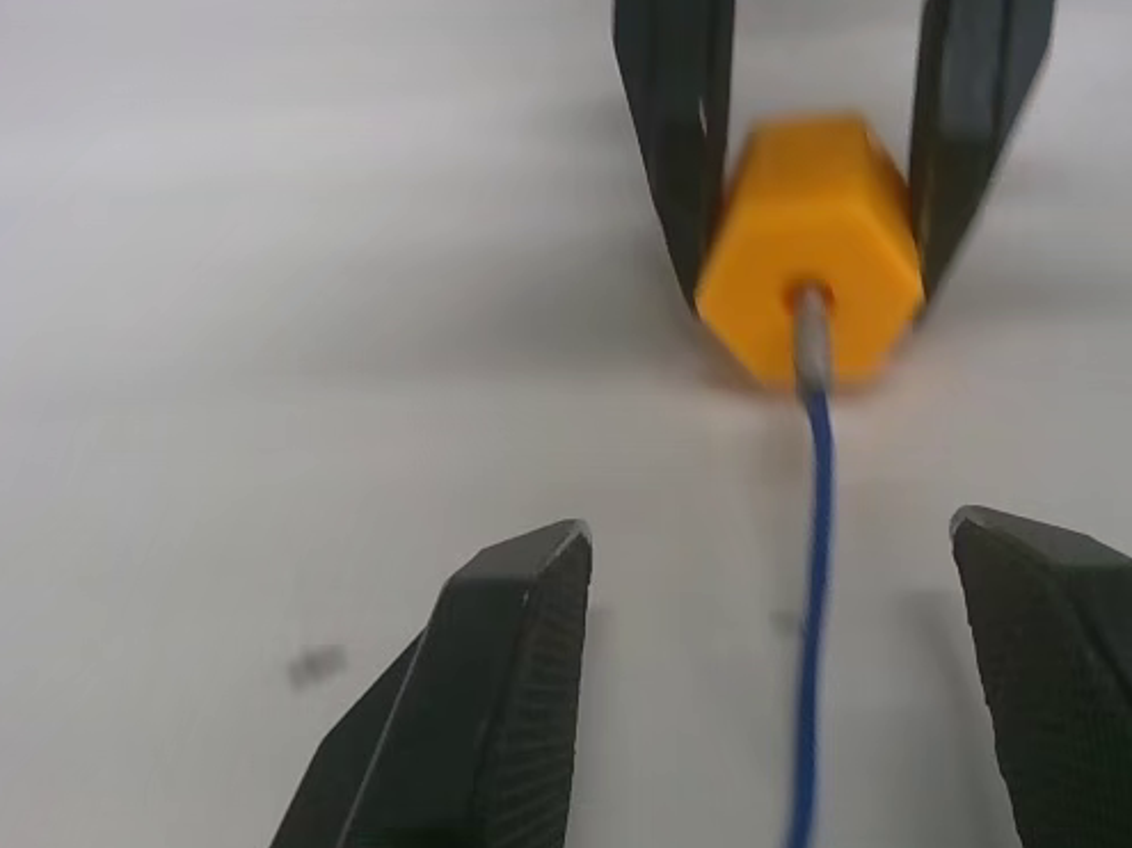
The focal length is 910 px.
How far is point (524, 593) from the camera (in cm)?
7.3
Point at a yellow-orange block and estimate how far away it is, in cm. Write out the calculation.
Pixel: (817, 197)
Opposite edges: (712, 254), (916, 247)
Size in the image = √((916 − 712)² + (254 − 247)²) = 204 px
Physical size ≈ 2.8 cm
Distance from the camera = focal length × physical size / size in the image = 910 × 2.8 / 204 = 12.5 cm
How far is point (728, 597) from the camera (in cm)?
11.5
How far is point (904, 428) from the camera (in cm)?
13.1
